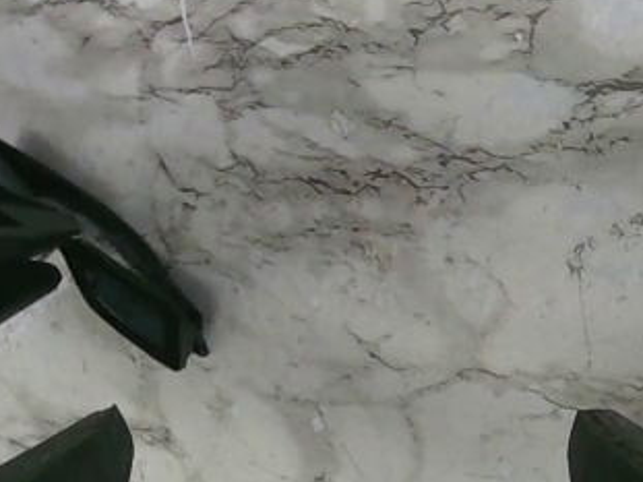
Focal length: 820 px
- Depth of point 81,404 from the viewer?
1) 16.5 inches
2) 27.4 inches
3) 9.9 inches
- 1
- Give the depth of point 379,263 relative to the camera.
1) 17.1 inches
2) 12.1 inches
- 2
- What's the camera's distance to point 360,414?
1) 27.7 inches
2) 60.0 inches
3) 12.8 inches
4) 5.9 inches
- 3
- closer one? point 110,181 / point 598,147
1) point 598,147
2) point 110,181
- 1
